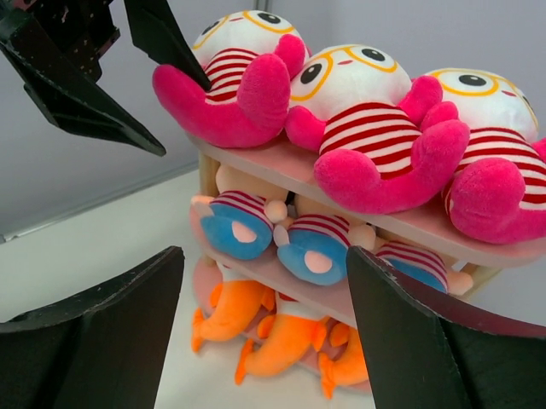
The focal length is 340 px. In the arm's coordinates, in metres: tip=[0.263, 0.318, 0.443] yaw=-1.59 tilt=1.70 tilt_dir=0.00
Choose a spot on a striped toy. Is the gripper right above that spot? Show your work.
Striped toy: at (357, 112)
Going straight down, the gripper lands: below the image
Error right in the image ~ 0.069 m
Error up in the image ~ 0.144 m
Image right, in the arm's axes = (cos(yaw), sin(yaw)) = (cos(-1.59), sin(-1.59)) = (-0.019, -1.000)
Image up, in the arm's axes = (-sin(yaw), cos(yaw)) = (1.000, -0.019)
Move = error right * image right + error up * image up = 0.069 * (-0.019, -1.000) + 0.144 * (1.000, -0.019) = (0.143, -0.072) m
New position = tip + move = (0.263, 0.318) + (0.143, -0.072) = (0.406, 0.246) m
Length of the move = sqrt(0.143**2 + (-0.072)**2) = 0.160 m
Lined up (within 0.02 m)? 0.160 >= 0.02, so no
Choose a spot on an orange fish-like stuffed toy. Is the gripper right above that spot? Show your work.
Orange fish-like stuffed toy: at (237, 298)
Going straight down, the gripper lands: below the image
Error right in the image ~ 0.001 m
Error up in the image ~ 0.184 m
Image right, in the arm's axes = (cos(yaw), sin(yaw)) = (cos(-1.59), sin(-1.59)) = (-0.019, -1.000)
Image up, in the arm's axes = (-sin(yaw), cos(yaw)) = (1.000, -0.019)
Move = error right * image right + error up * image up = 0.001 * (-0.019, -1.000) + 0.184 * (1.000, -0.019) = (0.184, -0.004) m
New position = tip + move = (0.263, 0.318) + (0.184, -0.004) = (0.447, 0.314) m
Length of the move = sqrt(0.184**2 + (-0.004)**2) = 0.184 m
Lined up (within 0.02 m)? 0.184 >= 0.02, so no
